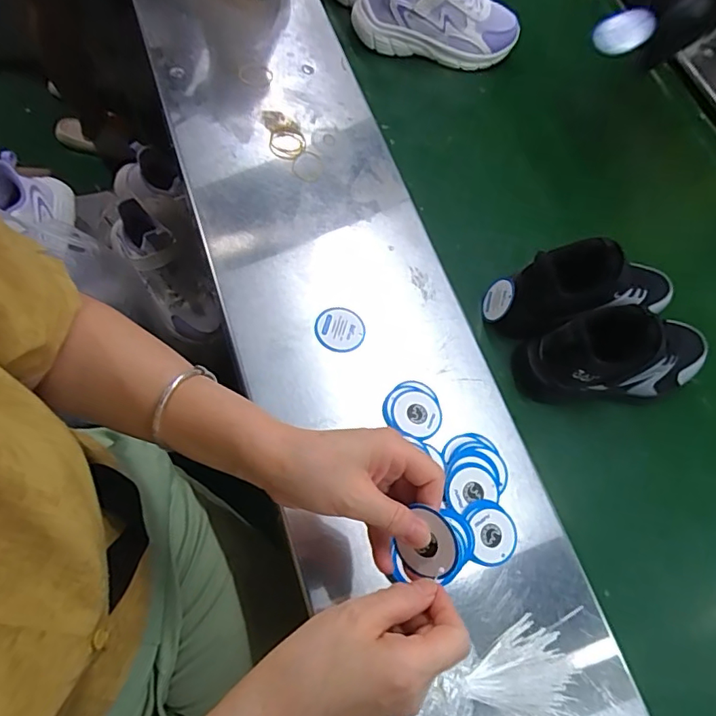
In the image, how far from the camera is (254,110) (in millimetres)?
617

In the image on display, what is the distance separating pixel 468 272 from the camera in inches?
29.27

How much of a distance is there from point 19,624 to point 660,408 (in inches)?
23.41

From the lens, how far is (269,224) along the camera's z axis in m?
0.551

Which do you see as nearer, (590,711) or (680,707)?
(590,711)

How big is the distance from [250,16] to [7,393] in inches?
24.63

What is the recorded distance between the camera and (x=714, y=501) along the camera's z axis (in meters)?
0.518

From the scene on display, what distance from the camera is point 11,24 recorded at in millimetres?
1429

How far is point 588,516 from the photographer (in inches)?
19.53

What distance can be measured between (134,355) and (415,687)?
0.886ft

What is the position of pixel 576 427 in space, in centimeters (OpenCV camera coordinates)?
(22.8, 7.4, 52.9)

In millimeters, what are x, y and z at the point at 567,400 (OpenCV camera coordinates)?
(222, 46, 539)

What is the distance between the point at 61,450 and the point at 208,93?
18.88 inches

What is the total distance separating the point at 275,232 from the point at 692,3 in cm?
50.5

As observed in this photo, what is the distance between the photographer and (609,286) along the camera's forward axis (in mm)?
511

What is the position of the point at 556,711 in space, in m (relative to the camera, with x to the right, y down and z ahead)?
(0.152, 0.271, 0.372)

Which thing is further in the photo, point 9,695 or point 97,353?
point 97,353

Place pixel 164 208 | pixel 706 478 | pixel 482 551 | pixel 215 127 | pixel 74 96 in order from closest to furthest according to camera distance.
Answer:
pixel 482 551, pixel 706 478, pixel 215 127, pixel 164 208, pixel 74 96

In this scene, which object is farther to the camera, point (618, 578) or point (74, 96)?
point (74, 96)

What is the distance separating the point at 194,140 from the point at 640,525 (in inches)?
24.28

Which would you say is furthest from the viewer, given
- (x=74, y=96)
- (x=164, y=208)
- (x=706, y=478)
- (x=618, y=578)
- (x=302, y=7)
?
(x=74, y=96)

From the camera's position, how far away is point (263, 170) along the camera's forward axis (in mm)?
578

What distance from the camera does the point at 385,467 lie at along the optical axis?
1.041 ft
